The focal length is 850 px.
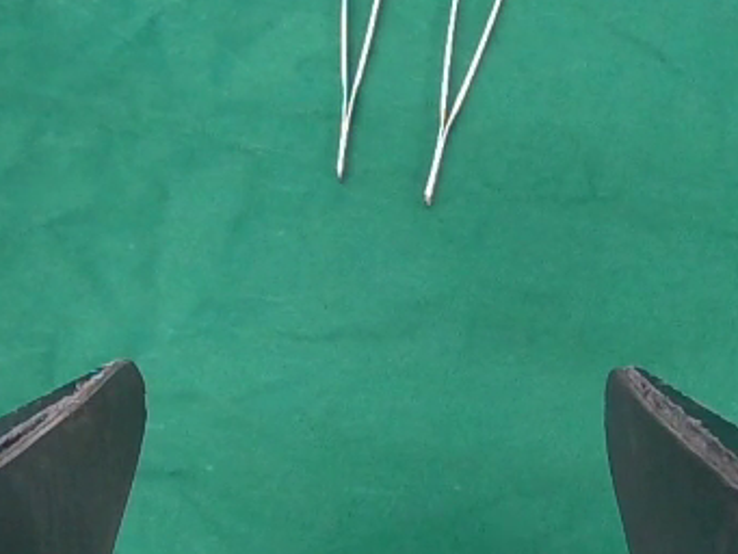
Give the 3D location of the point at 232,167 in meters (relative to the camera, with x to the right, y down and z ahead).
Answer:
(-0.053, -0.043, 0.337)

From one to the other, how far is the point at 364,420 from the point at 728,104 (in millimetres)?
182

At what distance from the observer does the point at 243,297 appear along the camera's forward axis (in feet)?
1.084

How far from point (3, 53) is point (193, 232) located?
0.367ft

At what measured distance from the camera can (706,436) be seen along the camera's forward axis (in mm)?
106

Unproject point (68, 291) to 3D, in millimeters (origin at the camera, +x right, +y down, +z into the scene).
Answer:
(-118, 6, 339)

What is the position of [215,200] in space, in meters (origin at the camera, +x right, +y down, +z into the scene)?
(-0.060, -0.030, 0.336)

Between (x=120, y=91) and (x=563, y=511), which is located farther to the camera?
(x=120, y=91)

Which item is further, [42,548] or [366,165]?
[366,165]

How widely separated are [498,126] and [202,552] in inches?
7.75

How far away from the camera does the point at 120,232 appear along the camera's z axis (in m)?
0.339

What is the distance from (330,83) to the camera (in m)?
0.336

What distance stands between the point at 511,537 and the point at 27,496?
234 millimetres

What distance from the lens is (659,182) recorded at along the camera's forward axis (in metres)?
0.317

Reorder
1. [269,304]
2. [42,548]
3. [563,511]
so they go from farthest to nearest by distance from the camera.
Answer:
[269,304] > [563,511] > [42,548]

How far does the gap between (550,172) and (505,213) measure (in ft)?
0.077

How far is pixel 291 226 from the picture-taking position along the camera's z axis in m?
0.331

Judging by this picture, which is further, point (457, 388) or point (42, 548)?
point (457, 388)

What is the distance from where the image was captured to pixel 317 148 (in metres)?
0.334

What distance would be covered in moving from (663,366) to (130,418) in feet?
0.726

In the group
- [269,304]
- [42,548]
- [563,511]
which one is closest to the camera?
[42,548]

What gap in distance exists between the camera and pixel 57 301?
0.339m

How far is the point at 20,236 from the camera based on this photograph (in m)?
0.344
